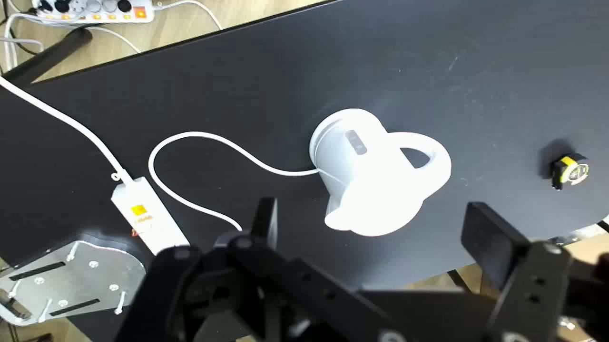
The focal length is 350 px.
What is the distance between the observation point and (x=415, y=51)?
0.556 m

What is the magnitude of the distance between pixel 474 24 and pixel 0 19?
1.308 meters

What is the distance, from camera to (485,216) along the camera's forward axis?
14.3 centimetres

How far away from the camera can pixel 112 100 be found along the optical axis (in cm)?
50.6

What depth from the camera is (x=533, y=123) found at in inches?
26.96

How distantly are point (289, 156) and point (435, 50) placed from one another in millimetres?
298

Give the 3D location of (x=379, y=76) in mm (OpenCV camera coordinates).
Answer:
(119, -156, 567)

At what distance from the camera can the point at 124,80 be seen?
1.624ft

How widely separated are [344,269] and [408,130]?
0.363m

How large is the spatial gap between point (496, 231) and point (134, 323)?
4.92 inches

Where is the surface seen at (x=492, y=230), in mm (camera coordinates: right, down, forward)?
(73, 23, 137)

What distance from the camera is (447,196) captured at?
75.1cm

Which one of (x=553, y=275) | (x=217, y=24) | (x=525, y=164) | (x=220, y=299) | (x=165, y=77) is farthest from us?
(x=217, y=24)

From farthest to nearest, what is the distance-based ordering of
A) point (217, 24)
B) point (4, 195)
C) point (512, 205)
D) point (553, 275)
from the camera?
1. point (217, 24)
2. point (512, 205)
3. point (4, 195)
4. point (553, 275)

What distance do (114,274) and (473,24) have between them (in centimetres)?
77.2

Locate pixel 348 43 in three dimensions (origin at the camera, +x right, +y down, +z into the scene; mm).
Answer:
(63, -196, 529)

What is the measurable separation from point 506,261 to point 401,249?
0.718m

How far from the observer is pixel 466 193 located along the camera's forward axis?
75.7 centimetres

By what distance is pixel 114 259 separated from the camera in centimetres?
64.7

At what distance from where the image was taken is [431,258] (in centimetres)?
85.4

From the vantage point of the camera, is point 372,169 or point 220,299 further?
point 372,169

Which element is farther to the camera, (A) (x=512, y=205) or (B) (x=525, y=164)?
(A) (x=512, y=205)

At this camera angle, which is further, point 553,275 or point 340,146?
point 340,146
